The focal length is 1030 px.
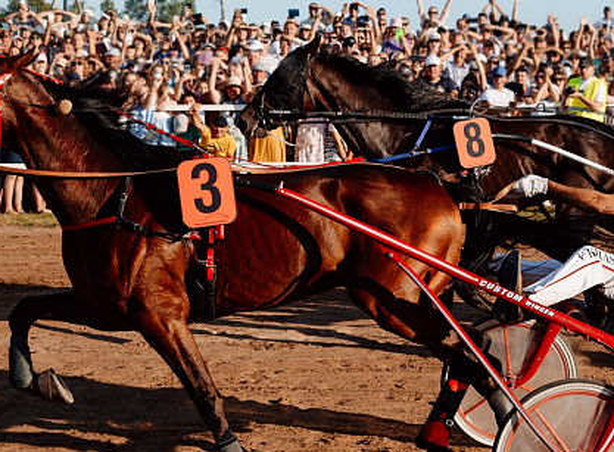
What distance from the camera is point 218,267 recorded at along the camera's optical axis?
4.92m

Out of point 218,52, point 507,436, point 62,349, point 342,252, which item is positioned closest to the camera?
point 507,436

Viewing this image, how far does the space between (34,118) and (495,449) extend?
8.79ft

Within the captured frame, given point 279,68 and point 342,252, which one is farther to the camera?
point 279,68

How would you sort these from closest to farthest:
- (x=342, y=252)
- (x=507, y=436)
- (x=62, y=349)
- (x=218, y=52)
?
1. (x=507, y=436)
2. (x=342, y=252)
3. (x=62, y=349)
4. (x=218, y=52)

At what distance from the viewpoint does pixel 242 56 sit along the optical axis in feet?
45.2

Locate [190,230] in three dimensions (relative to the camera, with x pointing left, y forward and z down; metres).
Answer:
(0.53, 4.80, 0.02)

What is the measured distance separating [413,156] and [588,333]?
11.0ft

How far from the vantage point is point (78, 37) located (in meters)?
14.1

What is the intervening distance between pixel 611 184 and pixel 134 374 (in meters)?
3.93

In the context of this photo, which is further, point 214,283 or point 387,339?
point 387,339

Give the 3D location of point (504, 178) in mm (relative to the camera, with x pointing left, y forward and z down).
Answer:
(-1535, 7953, -366)

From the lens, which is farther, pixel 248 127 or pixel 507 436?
pixel 248 127

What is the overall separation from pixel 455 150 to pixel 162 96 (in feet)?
17.5

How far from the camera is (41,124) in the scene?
16.7 feet

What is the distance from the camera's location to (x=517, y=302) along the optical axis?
4.42 meters

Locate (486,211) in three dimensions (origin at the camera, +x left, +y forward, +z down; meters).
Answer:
(-1.03, 5.86, -0.08)

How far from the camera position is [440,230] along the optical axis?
16.4ft

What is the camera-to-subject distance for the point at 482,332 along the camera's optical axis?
17.0 feet

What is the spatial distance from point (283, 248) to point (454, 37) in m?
11.9

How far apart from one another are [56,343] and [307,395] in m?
2.19

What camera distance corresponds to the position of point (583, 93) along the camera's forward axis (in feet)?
39.3

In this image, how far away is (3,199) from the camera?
1314cm
